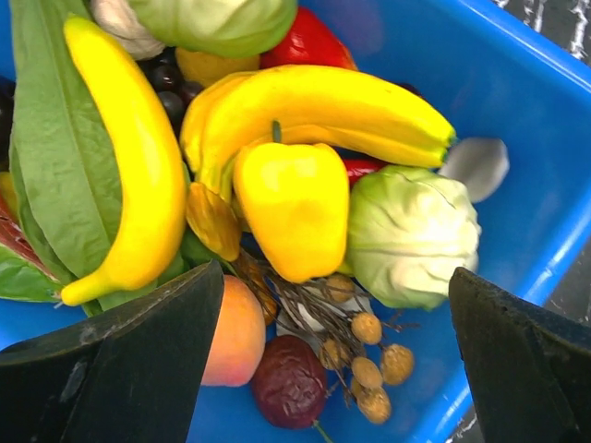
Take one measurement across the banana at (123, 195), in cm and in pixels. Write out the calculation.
Actual span ≈ 13.3 cm
Edge pixels: (123, 288), (125, 51)
Apparent span = √((125 - 123)² + (288 - 51)²) = 237 px
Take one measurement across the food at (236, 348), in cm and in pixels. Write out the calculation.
Actual span ≈ 6.3 cm
Edge pixels: (228, 386), (249, 289)
Apparent span = √((249 - 228)² + (386 - 289)²) = 99 px
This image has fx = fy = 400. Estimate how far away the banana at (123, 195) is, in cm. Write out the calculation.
Depth = focal length · actual span / apparent span = 400 · 13.3 / 237 = 22.4 cm
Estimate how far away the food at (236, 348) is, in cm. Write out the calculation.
Depth = focal length · actual span / apparent span = 400 · 6.3 / 99 = 25.5 cm
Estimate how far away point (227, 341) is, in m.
0.246
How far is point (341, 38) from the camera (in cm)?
29.8
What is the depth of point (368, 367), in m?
0.236
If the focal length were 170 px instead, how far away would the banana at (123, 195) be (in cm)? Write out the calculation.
Depth = focal length · actual span / apparent span = 170 · 13.3 / 237 = 9.5 cm
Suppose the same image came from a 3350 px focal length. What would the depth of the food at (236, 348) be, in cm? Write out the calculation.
Depth = focal length · actual span / apparent span = 3350 · 6.3 / 99 = 213.2 cm
